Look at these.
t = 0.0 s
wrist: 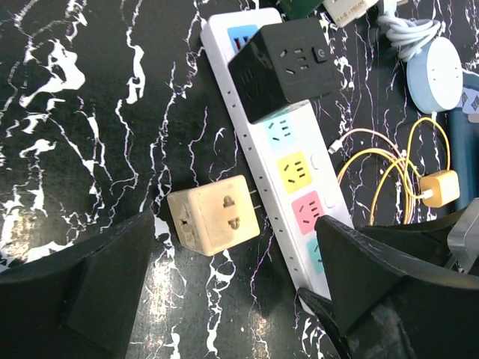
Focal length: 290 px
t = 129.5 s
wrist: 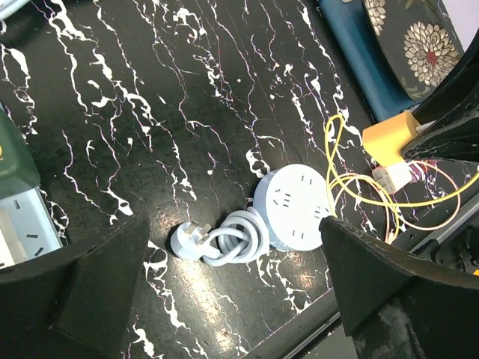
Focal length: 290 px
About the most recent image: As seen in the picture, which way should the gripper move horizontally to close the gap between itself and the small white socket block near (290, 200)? Right
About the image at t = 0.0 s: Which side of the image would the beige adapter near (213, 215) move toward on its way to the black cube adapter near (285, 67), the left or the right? Right
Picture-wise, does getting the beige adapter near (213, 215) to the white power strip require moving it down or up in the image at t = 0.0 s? Up
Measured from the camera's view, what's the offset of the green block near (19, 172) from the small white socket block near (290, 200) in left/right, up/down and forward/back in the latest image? 7.9 inches left, 1.0 inches up and 5.5 inches back
